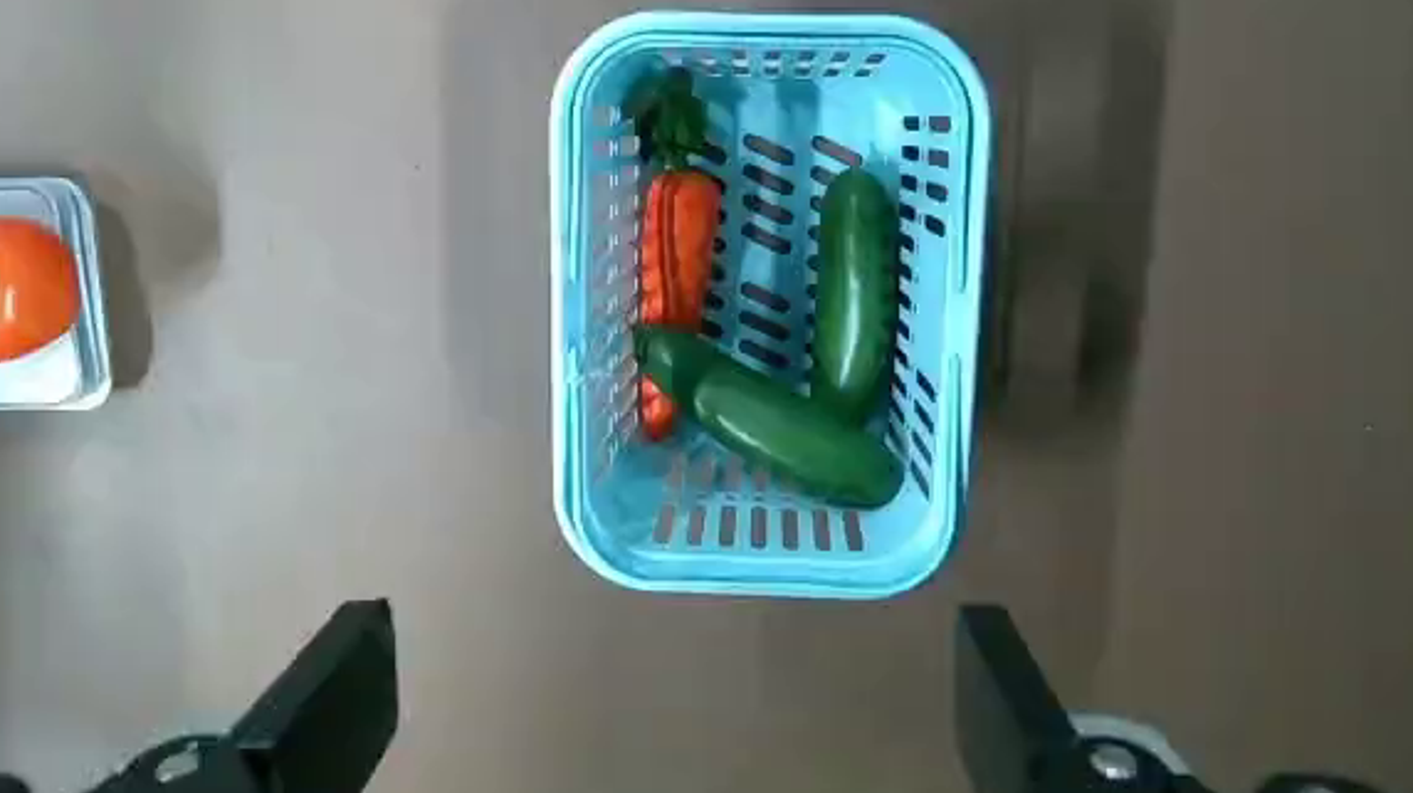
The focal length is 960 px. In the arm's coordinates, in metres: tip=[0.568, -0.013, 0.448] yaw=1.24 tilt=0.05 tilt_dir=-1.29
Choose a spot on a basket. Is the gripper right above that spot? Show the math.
Basket: pixel (771, 302)
Spot straight below the gripper: (753, 263)
Gap right in the image ≈ 0.012 m
Gap up in the image ≈ -0.025 m
Image right, in the arm's axes = (cos(yaw), sin(yaw)) = (cos(1.24), sin(1.24)) = (0.325, 0.946)
Image up, in the arm's axes = (-sin(yaw), cos(yaw)) = (-0.946, 0.325)
Move = gap right × image right + gap up × image up = 0.012 × (0.325, 0.946) + (-0.025) × (-0.946, 0.325) = (0.028, 0.003) m
New position = tip + move = (0.568, -0.013) + (0.028, 0.003) = (0.596, -0.010) m
Length of the move = √(0.028² + 0.003²) = 0.028 m
Lined up (within 0.02 m)? 0.028 ≥ 0.02, so no
